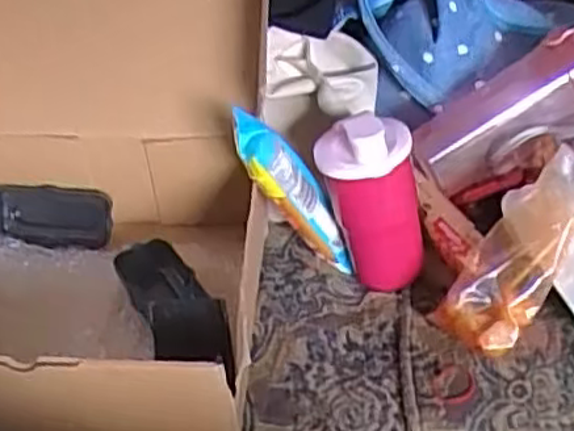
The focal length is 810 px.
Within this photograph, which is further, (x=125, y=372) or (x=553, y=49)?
(x=553, y=49)

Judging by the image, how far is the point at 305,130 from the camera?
75.2 centimetres

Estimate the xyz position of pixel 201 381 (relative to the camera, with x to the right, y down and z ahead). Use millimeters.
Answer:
(-52, 102, 498)

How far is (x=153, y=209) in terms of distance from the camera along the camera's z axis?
744 mm

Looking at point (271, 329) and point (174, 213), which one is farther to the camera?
point (174, 213)

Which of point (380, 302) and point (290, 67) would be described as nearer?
point (380, 302)

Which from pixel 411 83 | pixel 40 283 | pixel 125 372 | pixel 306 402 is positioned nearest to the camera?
pixel 125 372

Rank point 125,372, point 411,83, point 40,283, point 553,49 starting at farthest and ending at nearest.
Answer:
point 411,83 > point 553,49 > point 40,283 > point 125,372

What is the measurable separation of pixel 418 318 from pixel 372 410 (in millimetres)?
102

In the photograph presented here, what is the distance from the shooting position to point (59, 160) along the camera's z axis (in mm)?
715

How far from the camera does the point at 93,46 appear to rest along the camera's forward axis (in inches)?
35.25

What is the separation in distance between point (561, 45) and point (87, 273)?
0.470 meters

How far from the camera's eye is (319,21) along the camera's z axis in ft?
2.777

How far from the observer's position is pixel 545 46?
75.9cm

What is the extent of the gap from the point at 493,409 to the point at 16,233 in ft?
1.464

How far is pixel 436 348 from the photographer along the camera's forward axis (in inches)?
24.67

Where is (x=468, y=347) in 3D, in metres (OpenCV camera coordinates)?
(0.136, 0.099, 0.615)

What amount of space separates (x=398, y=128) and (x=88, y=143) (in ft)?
0.877

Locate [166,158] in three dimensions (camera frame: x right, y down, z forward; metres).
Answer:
(-0.106, -0.050, 0.711)

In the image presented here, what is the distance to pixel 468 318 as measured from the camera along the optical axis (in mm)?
622

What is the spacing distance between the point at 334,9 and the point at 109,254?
0.334 meters

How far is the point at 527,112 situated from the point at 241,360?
15.69 inches

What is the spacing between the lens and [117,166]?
0.714 m
